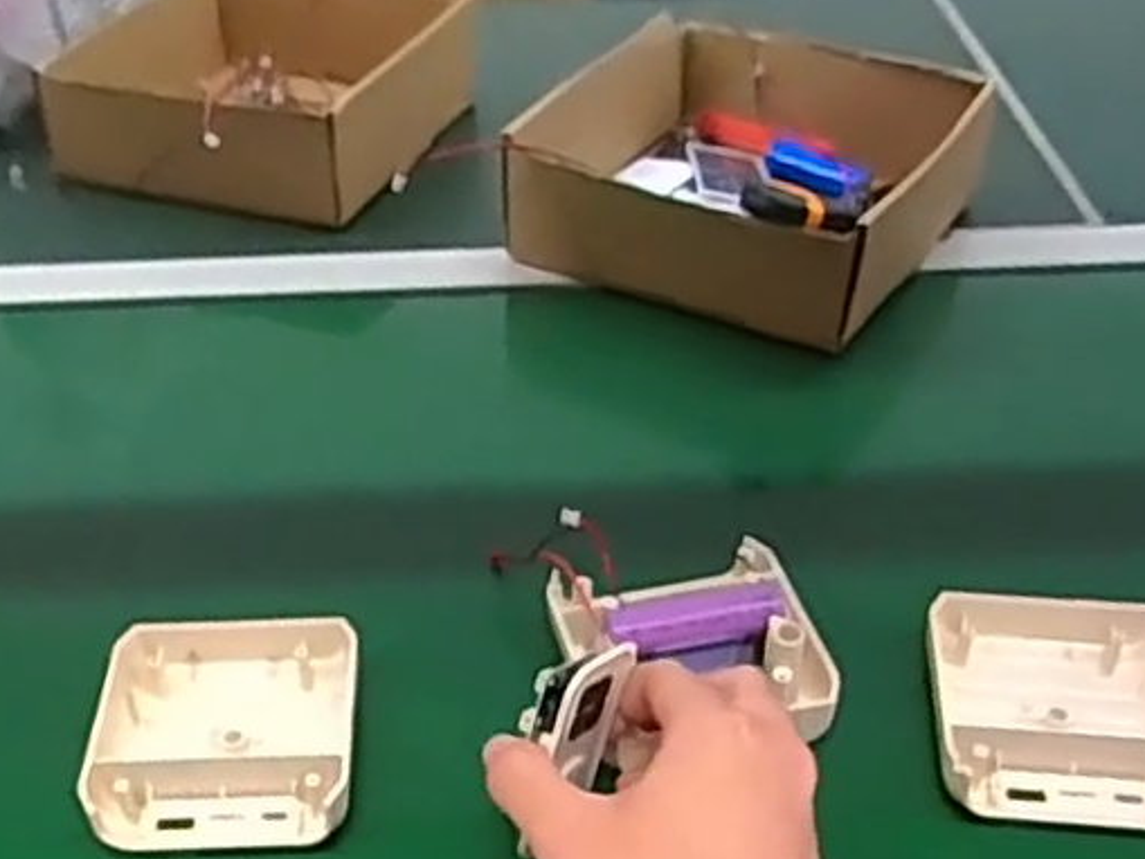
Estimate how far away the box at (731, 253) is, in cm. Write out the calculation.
Edge pixels: (503, 132), (954, 222)
Real size ≈ 25.4 cm
Apparent size = √((954 − 503)² + (222 − 132)²) = 460 px
Focal length ≈ 1440 px
Distance from the camera = focal length × real size / apparent size = 1440 × 25.4 / 460 = 79.5 cm
